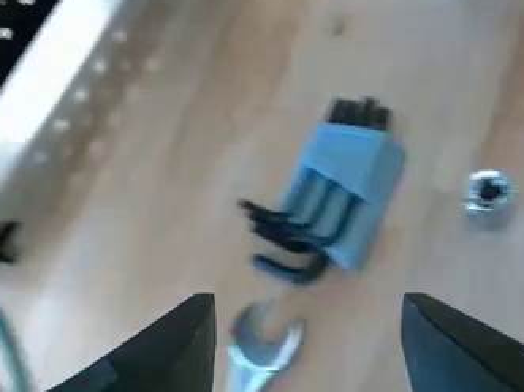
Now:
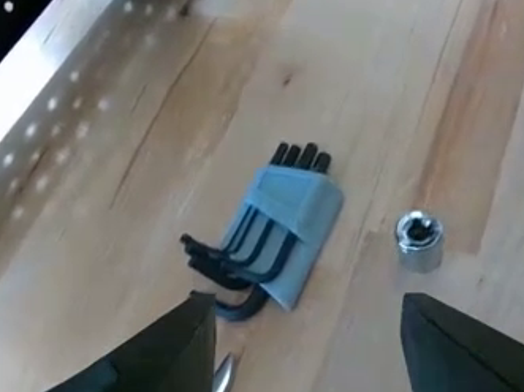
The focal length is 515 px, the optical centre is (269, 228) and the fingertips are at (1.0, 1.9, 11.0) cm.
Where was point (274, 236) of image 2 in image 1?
[336, 198]
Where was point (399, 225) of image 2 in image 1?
[467, 184]
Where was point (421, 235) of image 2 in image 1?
[489, 194]
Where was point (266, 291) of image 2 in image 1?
[329, 255]
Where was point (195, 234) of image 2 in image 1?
[253, 198]
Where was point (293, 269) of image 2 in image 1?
[357, 230]
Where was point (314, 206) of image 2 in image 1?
[375, 165]
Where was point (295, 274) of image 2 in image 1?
[359, 235]
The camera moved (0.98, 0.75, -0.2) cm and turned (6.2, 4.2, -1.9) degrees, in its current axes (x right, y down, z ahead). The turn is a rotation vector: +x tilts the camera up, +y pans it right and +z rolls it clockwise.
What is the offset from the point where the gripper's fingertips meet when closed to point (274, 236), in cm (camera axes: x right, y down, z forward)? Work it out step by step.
Match in image 1: (336, 198)
Lens distortion: small
Corrected for the turn = (336, 198) rotated by (-6.2, -4.2, 1.9) degrees = (298, 255)
Parallax in x = 298 − 274 = 24 px
Pixels from centre = 298 − 269 = 29 px
Depth = (focal length × move right − pixels from centre × move ahead) / parallax = (515 × 0.98 − 29 × (-0.2)) / 24 = (504.7 − (-5.8)) / 24 = 510.5 / 24 = 21.3 cm
Right of the camera = (x − centre x) × depth / focal length = (274 − 269) × 21.3 / 515 = 0.2 cm
Down from the camera = (y − centre y) × depth / focal length = (236 − 228) × 21.3 / 515 = 0.3 cm
Offset = (right, down, depth) − fingertips = (0.2, 0.3, 21.3) − (1.0, 1.9, 11.0) = (-0.8, -1.6, 10.3) cm
Between the fingers? no
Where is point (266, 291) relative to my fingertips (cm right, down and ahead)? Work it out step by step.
Match in image 1: (329, 255)
Lens distortion: small
Corrected for the turn = (329, 255) rotated by (-6.2, -4.2, 1.9) degrees = (290, 312)
Parallax in x = 290 − 266 = 24 px
Pixels from centre = 290 − 269 = 21 px
Depth = (focal length × move right − pixels from centre × move ahead) / parallax = (515 × 0.98 − 21 × (-0.2)) / 24 = (504.7 − (-4.2)) / 24 = 508.9 / 24 = 21.2 cm
Right of the camera = (x − centre x) × depth / focal length = (266 − 269) × 21.2 / 515 = -0.1 cm
Down from the camera = (y − centre y) × depth / focal length = (291 − 228) × 21.2 / 515 = 2.6 cm
Offset = (right, down, depth) − fingertips = (-0.1, 2.6, 21.2) − (1.0, 1.9, 11.0) = (-1.1, 0.7, 10.2) cm
Between the fingers? no
